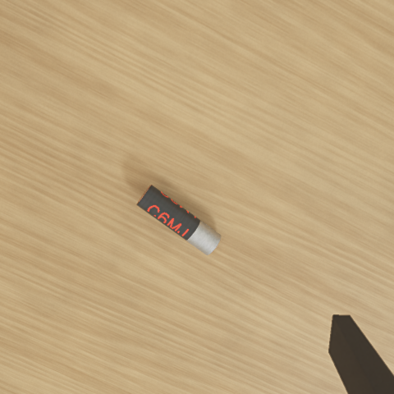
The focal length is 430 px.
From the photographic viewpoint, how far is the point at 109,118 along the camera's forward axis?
0.780 feet

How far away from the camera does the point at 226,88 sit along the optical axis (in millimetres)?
231

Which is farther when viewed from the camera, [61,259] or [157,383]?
[157,383]

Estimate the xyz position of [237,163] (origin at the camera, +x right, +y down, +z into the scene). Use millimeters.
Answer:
(23, -19, 242)

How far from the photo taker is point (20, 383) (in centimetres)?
29.2

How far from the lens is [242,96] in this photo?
232mm

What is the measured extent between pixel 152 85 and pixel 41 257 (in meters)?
0.12

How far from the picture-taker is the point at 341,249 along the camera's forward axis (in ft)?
0.84

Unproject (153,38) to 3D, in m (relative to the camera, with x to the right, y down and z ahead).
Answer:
(-0.022, -0.082, 0.225)

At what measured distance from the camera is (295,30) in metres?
0.22

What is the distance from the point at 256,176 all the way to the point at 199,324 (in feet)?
0.33

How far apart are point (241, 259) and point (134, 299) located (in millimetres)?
71

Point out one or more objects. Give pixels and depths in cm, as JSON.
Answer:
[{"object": "battery", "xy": [179, 220], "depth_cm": 23.9}]

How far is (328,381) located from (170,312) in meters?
0.11

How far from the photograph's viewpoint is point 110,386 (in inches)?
11.42

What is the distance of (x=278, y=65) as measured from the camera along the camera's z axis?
8.92 inches
